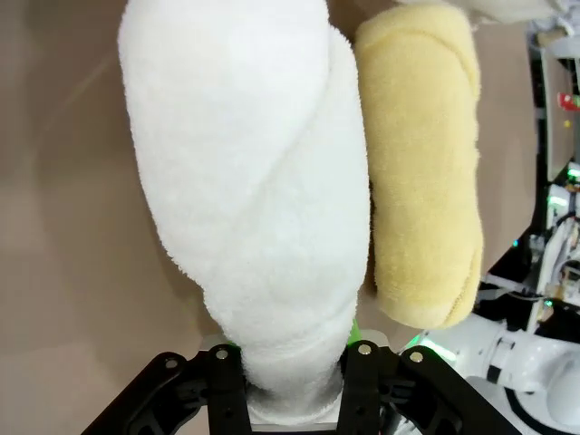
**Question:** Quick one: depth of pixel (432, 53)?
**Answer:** 147 mm

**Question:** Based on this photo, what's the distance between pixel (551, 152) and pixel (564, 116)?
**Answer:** 449 mm

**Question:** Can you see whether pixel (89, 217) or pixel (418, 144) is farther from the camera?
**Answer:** pixel (418, 144)

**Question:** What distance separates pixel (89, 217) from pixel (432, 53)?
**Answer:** 188 mm

